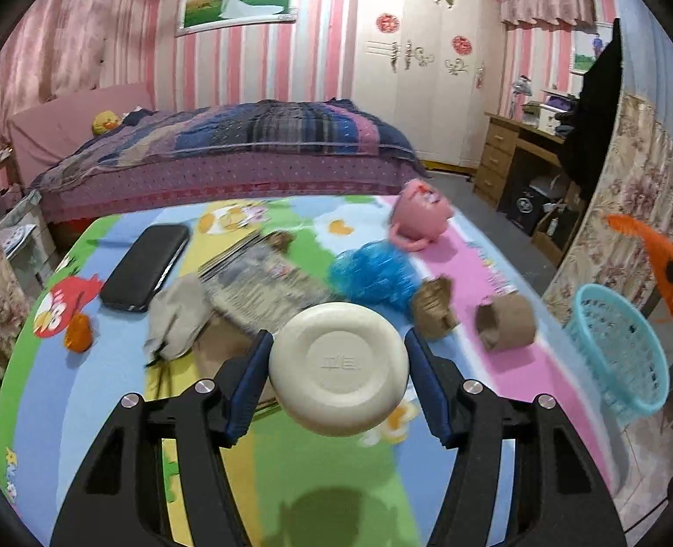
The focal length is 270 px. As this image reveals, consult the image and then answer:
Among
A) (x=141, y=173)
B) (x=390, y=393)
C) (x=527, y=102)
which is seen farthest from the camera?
(x=527, y=102)

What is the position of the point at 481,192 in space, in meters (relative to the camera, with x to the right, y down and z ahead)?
(1.242, -0.686, 1.993)

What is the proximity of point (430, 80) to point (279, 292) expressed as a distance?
8.605 ft

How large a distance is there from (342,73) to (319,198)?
275.5cm

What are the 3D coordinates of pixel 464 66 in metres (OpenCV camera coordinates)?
(1.241, -1.993, 1.804)

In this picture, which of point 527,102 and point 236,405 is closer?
point 236,405

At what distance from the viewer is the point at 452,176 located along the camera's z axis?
237.4cm

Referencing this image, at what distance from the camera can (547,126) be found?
1360 millimetres

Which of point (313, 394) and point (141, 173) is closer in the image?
point (313, 394)

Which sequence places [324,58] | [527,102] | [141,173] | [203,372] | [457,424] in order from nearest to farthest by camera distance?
1. [457,424]
2. [203,372]
3. [141,173]
4. [527,102]
5. [324,58]

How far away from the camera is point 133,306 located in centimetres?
22.3

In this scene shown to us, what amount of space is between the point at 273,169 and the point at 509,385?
40.62 inches

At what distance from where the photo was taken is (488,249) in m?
0.367

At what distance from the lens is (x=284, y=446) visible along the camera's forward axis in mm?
156

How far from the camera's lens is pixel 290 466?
5.71 inches

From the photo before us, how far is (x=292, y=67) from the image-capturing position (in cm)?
220.2

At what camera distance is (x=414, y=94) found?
1.998 metres

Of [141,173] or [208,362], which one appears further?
[141,173]

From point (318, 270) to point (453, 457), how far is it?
0.235m

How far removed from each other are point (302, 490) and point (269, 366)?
10.7cm

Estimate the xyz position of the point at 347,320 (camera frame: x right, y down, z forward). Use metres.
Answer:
(0.005, 0.020, 0.114)

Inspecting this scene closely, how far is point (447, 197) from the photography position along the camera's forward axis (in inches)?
75.31

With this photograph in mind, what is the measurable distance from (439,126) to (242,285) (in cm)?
268.0
